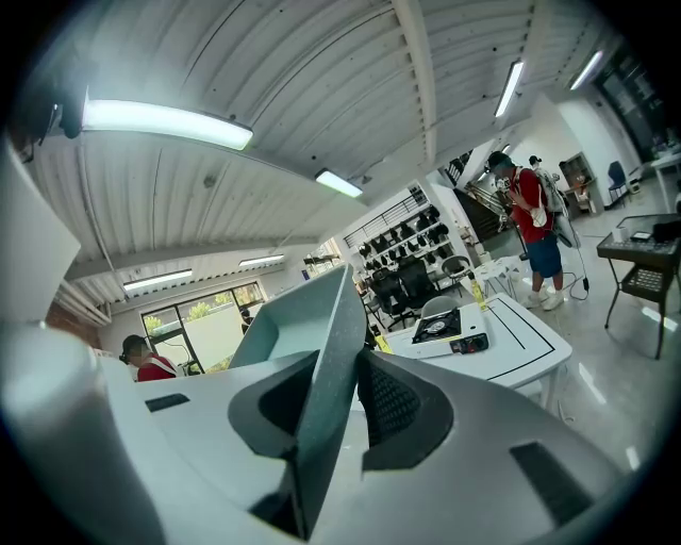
* **sensor-to-spot at pixel (375, 306) distance:** 322 centimeters
* **sensor-to-stove @ (443, 327) distance:** 61 centimeters
* **sensor-to-spot at pixel (412, 259) distance:** 279 centimeters
* **sensor-to-spot at pixel (222, 242) distance:** 262 centimeters
* **sensor-to-spot at pixel (329, 171) distance:** 183 centimeters
* **sensor-to-spot at pixel (422, 332) distance:** 65 centimeters
* **the spot at pixel (272, 169) observed depth:** 158 centimeters
* **sensor-to-spot at pixel (299, 333) distance:** 15 centimeters
